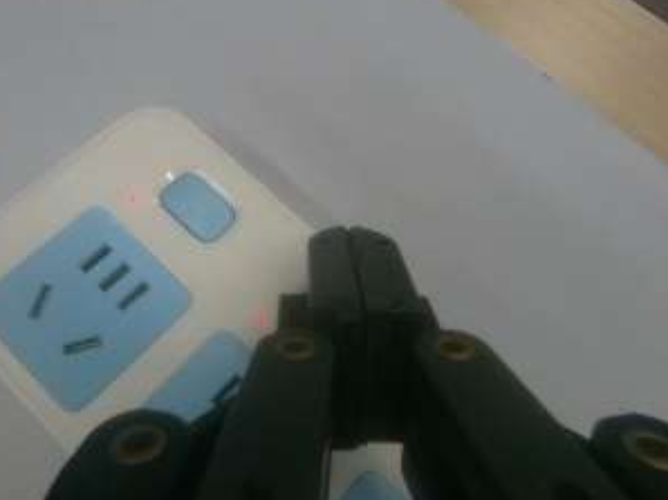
The breadth of the small blue switch button is about 1.2 centimeters.
By my estimate, the blue socket is 10.6 centimeters from the camera.
